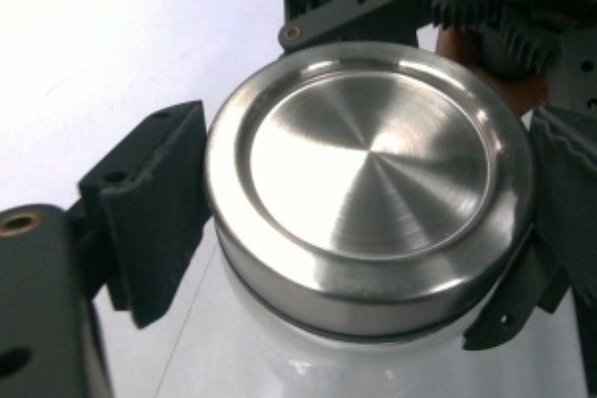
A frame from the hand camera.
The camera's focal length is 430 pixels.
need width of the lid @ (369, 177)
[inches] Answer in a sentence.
Edge to edge, the lid @ (369, 177) spans 2.5 in.
